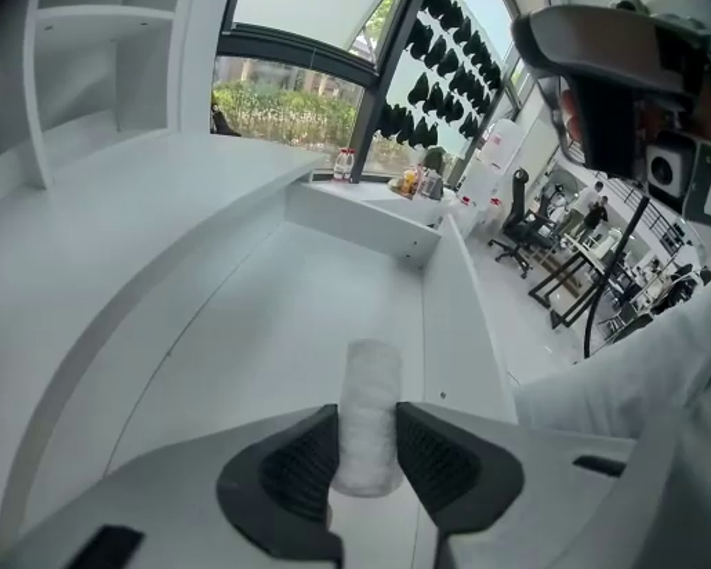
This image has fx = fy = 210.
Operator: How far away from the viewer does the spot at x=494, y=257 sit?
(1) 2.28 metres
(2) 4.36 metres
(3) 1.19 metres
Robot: 1
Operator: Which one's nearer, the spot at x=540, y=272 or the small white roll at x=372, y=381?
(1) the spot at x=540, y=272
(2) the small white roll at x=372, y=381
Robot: 2
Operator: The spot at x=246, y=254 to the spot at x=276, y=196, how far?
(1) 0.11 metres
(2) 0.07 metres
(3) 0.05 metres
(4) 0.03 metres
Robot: 1
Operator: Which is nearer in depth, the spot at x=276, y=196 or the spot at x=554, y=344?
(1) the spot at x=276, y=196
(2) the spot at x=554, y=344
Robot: 1
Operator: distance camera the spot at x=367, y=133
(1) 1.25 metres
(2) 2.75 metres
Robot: 1
